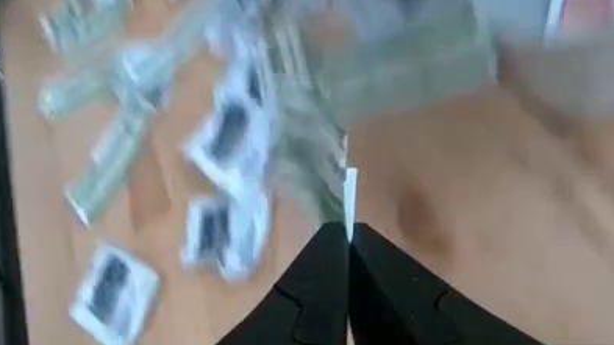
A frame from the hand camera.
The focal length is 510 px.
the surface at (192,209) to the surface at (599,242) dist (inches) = 7.8
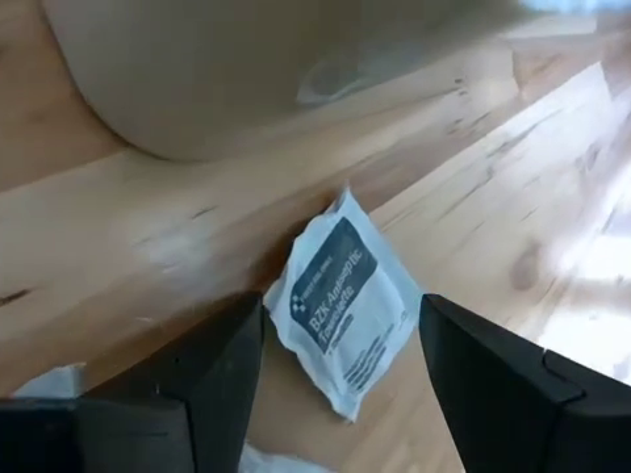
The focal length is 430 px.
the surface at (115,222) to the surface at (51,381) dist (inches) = 1.2
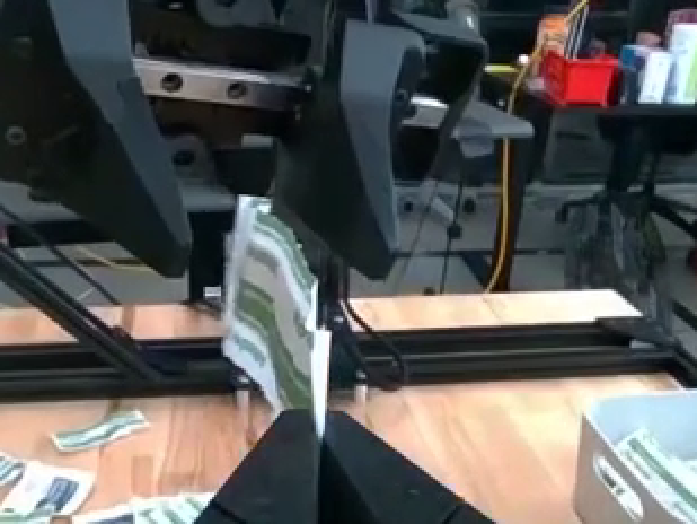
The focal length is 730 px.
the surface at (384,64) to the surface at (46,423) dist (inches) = 19.6
